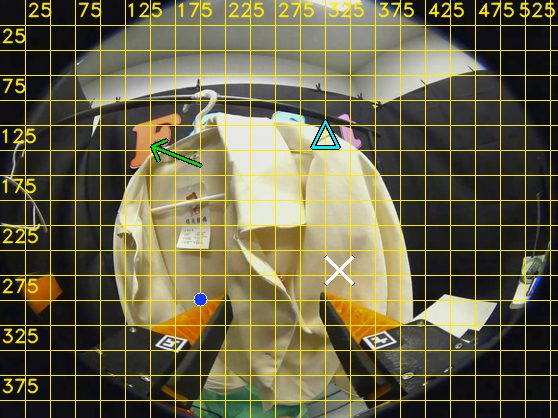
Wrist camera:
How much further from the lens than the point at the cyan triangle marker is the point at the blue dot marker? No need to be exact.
around 45 mm
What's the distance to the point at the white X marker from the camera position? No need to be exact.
around 144 mm
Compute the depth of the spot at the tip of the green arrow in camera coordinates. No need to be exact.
around 715 mm
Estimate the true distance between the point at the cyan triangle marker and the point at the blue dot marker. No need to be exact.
around 269 mm
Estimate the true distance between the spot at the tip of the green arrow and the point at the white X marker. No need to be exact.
around 974 mm
